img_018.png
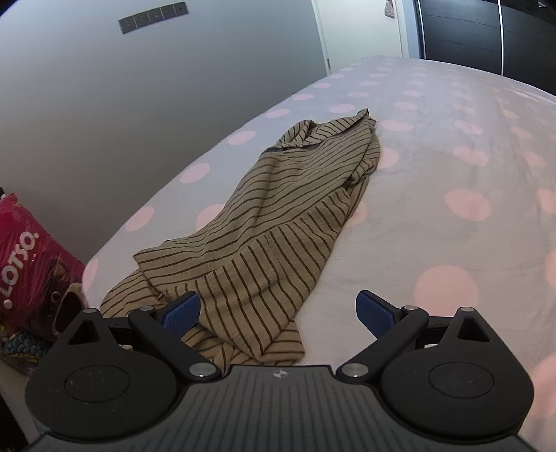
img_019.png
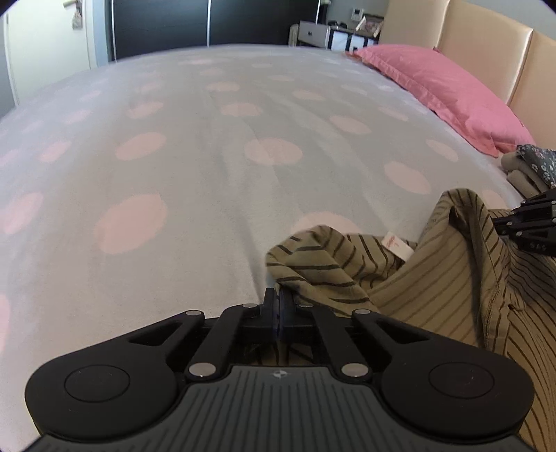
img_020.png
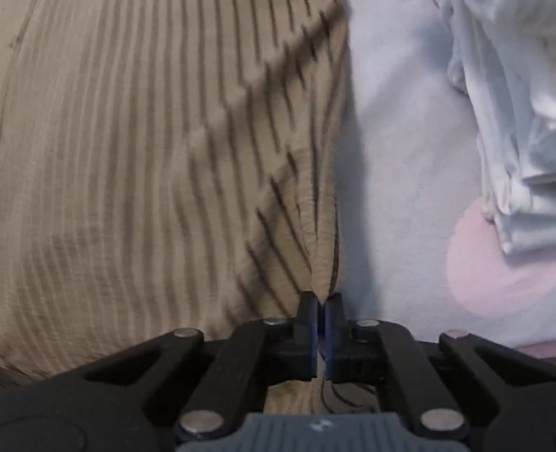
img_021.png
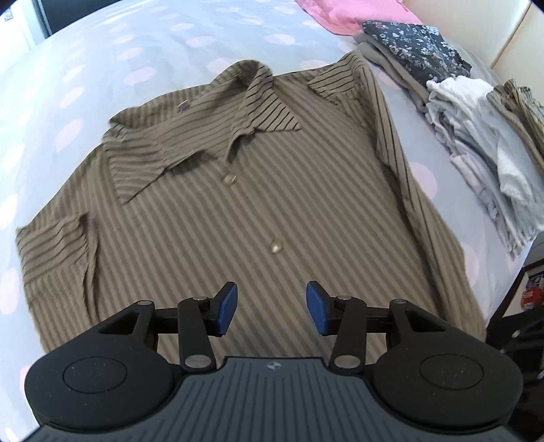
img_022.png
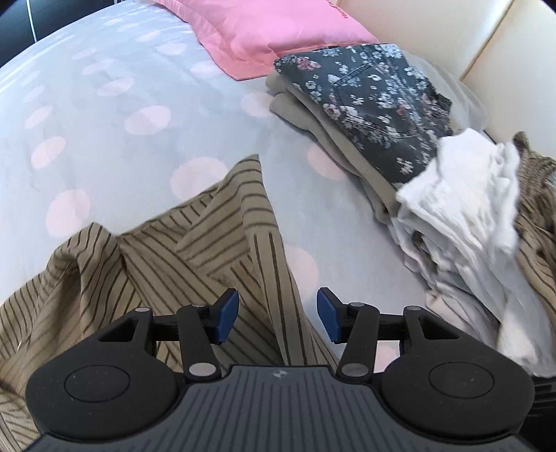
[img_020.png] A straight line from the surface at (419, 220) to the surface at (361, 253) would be 2.9 centimetres long.
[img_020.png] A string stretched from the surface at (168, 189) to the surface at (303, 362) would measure 14.6 centimetres.
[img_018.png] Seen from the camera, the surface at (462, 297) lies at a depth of 18.7 centimetres.
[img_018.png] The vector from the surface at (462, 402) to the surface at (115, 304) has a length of 30.3 centimetres.
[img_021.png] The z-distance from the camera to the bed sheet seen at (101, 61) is 41.9 centimetres.
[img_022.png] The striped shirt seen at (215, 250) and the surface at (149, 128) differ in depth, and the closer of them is the striped shirt seen at (215, 250).
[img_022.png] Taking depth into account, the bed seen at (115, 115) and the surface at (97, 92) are 11.2 centimetres apart.
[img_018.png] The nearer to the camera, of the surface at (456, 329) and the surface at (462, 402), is the surface at (462, 402).
